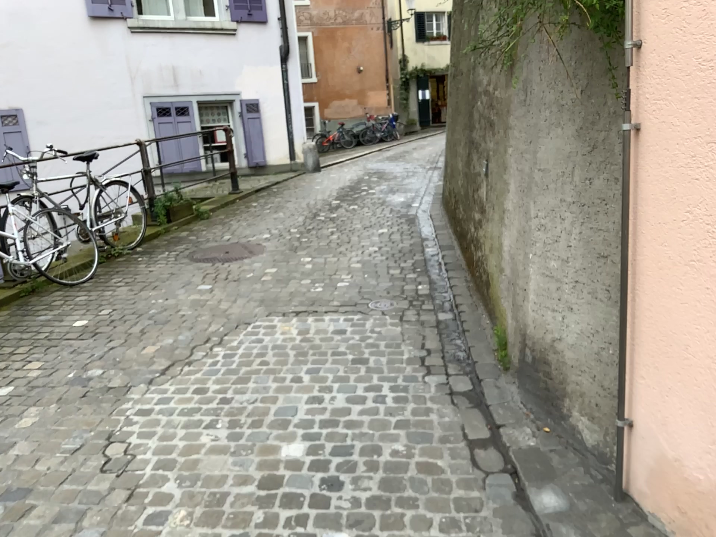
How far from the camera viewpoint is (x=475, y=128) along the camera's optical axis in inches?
157

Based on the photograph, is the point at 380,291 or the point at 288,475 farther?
the point at 380,291

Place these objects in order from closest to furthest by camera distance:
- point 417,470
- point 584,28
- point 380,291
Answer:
point 584,28 → point 417,470 → point 380,291

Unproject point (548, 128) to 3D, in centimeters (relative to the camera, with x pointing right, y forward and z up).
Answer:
(76, 233, 54)

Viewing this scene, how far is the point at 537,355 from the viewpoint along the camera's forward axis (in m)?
2.49

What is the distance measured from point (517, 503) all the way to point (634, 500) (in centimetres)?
37

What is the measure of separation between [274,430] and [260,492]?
42 centimetres

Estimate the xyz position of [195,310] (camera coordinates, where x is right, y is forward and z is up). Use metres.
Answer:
(-1.09, 4.19, -0.29)

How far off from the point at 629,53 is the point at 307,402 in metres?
1.96

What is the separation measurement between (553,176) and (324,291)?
7.89 ft

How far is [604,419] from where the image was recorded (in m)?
2.09

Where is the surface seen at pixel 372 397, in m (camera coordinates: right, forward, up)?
(0.10, 2.85, -0.61)

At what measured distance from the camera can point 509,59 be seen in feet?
6.59

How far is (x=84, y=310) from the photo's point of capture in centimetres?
436

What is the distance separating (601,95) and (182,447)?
2.11m

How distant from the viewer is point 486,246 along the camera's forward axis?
3.58 m

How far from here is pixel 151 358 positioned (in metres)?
3.44

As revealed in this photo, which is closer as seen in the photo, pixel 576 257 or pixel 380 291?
pixel 576 257

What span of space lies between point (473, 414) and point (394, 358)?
710mm

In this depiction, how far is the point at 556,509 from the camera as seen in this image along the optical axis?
6.50 ft

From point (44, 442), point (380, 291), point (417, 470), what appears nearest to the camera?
point (417, 470)

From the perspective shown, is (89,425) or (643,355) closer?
(643,355)

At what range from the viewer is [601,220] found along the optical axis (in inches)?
80.7
